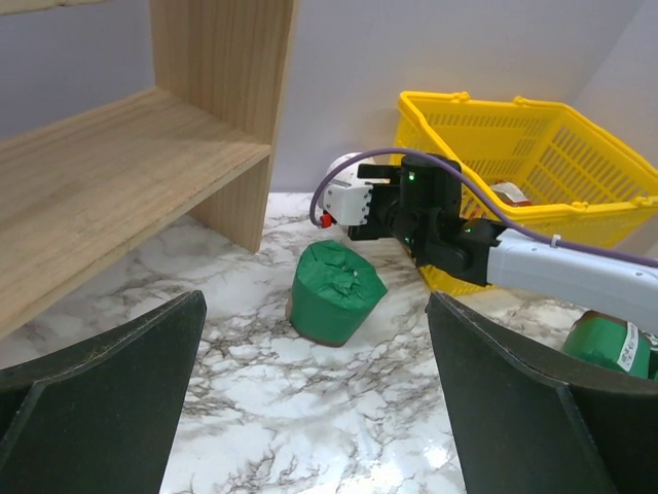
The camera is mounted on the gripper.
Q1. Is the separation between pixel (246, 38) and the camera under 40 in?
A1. Yes.

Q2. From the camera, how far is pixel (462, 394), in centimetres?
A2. Estimated at 11.3 cm.

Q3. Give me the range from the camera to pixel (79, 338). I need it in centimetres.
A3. It's about 51.5 cm away.

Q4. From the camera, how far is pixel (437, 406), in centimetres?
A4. Close to 57.0 cm.

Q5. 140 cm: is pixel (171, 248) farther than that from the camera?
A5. No.

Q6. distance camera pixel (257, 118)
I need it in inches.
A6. 20.5 in from the camera.

